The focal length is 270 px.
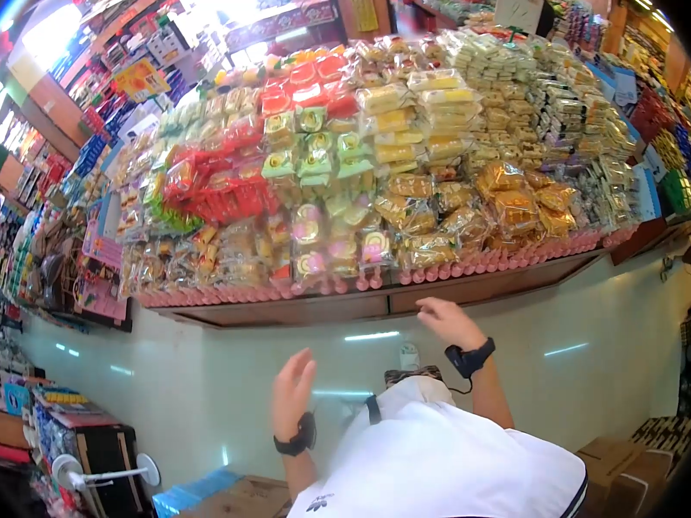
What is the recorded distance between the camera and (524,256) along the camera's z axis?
0.732m

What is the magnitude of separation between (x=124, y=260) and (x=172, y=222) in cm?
40.8

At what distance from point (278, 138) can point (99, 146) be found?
7.378 ft

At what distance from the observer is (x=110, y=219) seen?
0.879 meters

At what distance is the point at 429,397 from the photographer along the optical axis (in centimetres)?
49.0

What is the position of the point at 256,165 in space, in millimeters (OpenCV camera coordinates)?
(-265, -279, 723)

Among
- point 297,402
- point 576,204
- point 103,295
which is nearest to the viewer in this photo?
point 297,402

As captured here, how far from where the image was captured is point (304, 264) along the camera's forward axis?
30.01 inches

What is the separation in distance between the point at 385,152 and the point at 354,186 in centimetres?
14.3

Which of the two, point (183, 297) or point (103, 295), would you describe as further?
point (103, 295)

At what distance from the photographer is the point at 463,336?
0.407 meters

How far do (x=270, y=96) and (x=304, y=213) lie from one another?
17.09 inches

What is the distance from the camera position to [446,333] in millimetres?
432

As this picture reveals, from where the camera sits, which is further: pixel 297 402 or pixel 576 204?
pixel 576 204

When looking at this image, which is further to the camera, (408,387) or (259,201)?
(259,201)

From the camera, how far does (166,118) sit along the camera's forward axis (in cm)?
80.4

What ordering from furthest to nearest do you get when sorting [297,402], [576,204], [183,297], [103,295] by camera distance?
[103,295] → [183,297] → [576,204] → [297,402]

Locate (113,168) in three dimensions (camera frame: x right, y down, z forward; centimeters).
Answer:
(-114.6, -44.7, 87.4)

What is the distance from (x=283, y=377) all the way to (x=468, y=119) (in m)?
0.764

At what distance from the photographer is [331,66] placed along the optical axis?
29.08 inches

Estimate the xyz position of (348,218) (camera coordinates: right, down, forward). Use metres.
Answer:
(0.008, -0.115, 0.742)

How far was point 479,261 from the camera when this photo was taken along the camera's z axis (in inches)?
29.61

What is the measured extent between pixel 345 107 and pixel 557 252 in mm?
896
